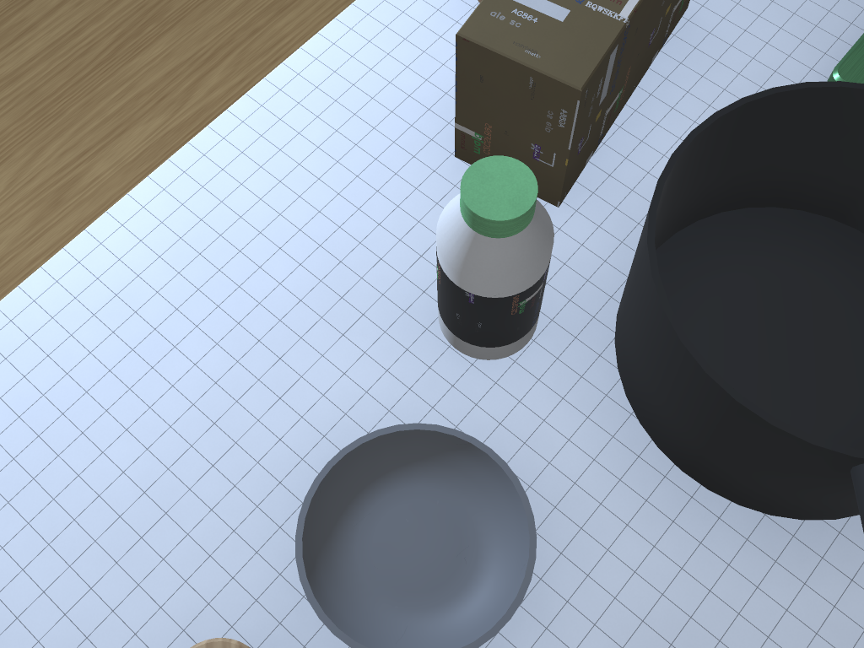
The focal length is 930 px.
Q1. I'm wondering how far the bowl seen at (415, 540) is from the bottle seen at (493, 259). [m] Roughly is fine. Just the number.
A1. 0.13

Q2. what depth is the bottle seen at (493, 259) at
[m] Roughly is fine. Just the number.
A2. 0.37

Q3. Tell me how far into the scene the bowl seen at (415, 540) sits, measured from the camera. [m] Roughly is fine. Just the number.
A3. 0.41

